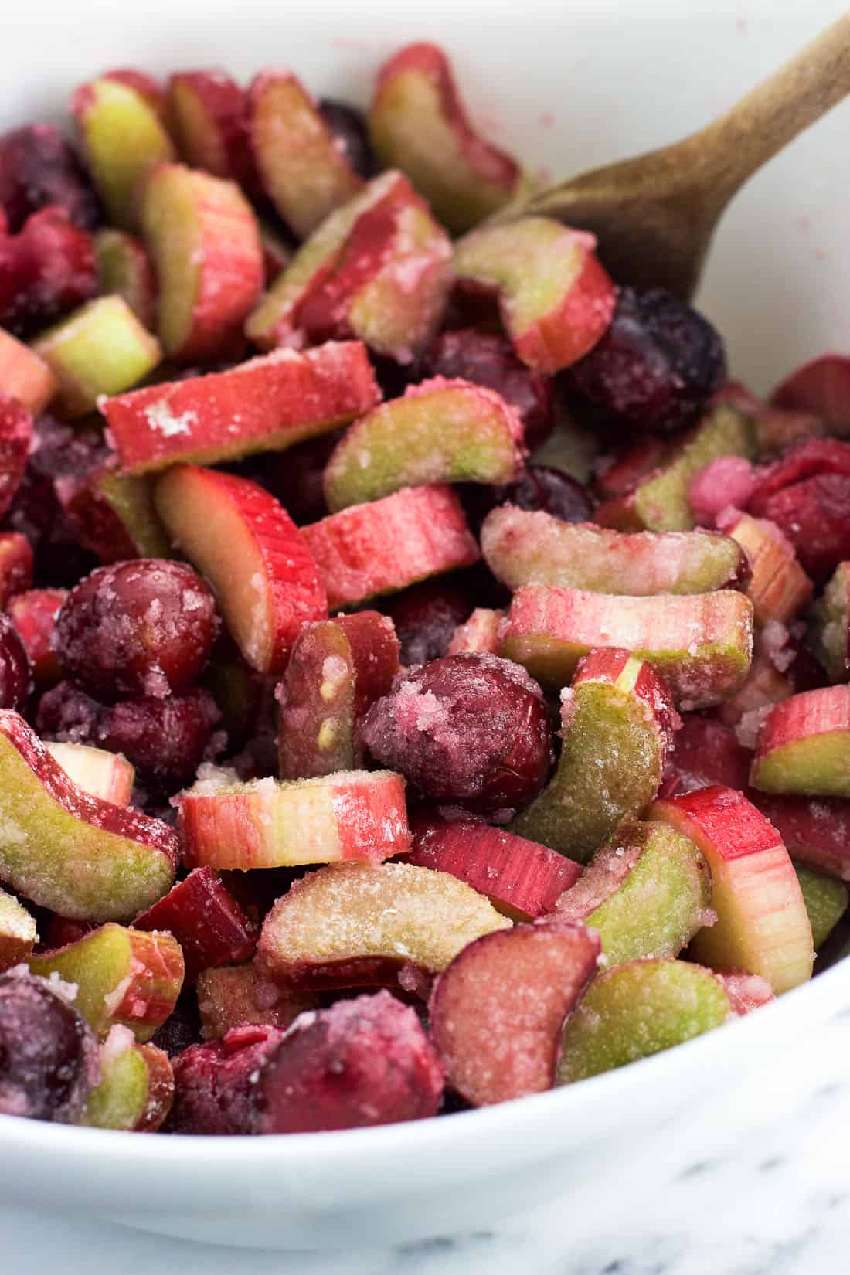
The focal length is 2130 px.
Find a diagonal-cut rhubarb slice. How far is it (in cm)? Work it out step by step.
Location: (243, 408)
Opposite edges: (113, 439), (374, 375)
Span in pixels = sqrt((374 - 113)^2 + (439 - 375)^2) = 269 px
Physical span: about 3.3 cm
Depth = focal length * physical span / span in pixels = 2130 * 3.3 / 269 = 26.1 cm
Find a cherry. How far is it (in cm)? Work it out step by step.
Location: (465, 732)
Opposite edges: (371, 709), (549, 753)
Span in pixels = sqrt((549 - 371)^2 + (753 - 709)^2) = 183 px
Physical span: about 2.0 cm
Depth = focal length * physical span / span in pixels = 2130 * 2.0 / 183 = 23.3 cm
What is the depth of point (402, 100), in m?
0.30
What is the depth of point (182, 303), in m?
0.28
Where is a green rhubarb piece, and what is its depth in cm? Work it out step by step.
Location: (606, 556)
Opposite edges: (481, 541), (740, 569)
Span in pixels = sqrt((740 - 481)^2 + (569 - 541)^2) = 261 px
Physical span: about 3.1 cm
Depth = focal length * physical span / span in pixels = 2130 * 3.1 / 261 = 25.3 cm
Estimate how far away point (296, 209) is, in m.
0.30
